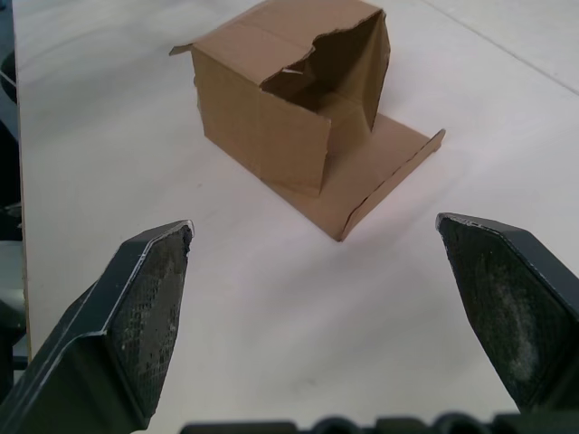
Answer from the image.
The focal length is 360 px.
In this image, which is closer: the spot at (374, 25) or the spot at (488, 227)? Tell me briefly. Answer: The spot at (488, 227) is nearer the lens.
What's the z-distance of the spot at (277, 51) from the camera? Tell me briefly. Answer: Around 19cm.
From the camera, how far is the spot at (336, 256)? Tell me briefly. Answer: That's 20cm.
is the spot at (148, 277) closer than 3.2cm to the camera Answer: no
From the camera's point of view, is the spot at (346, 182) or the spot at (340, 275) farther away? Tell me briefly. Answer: The spot at (346, 182) lies farther out.
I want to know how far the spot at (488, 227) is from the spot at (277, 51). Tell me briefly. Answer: Roughly 16cm.
